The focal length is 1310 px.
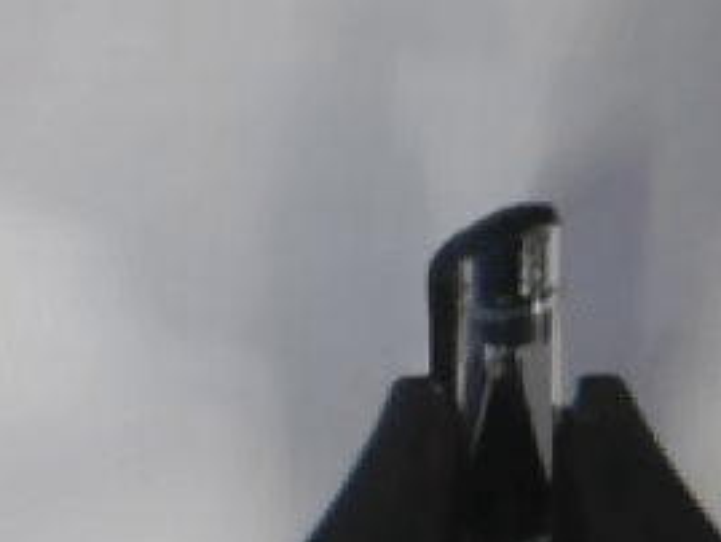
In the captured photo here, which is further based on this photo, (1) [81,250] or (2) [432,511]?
(1) [81,250]

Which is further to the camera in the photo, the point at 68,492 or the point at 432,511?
the point at 68,492

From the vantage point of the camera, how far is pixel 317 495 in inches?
5.84

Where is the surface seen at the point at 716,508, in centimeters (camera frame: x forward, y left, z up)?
(14.1, -3.8, -2.5)

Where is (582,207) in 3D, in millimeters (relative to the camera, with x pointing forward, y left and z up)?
(133, -23, 6)

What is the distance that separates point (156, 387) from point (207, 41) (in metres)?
0.038

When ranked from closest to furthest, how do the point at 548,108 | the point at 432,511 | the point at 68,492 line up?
the point at 432,511 < the point at 548,108 < the point at 68,492

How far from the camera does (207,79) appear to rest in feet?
0.447

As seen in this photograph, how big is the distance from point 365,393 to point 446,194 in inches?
0.94

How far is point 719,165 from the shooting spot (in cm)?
13.0

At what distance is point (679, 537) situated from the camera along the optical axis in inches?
3.48

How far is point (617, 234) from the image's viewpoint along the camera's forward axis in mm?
134

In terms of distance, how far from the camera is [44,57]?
139 millimetres

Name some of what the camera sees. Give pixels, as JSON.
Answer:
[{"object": "pen", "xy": [502, 280]}]

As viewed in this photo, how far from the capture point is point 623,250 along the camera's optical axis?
0.134 metres

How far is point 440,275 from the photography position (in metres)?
0.137

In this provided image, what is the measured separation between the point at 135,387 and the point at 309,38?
0.142 ft
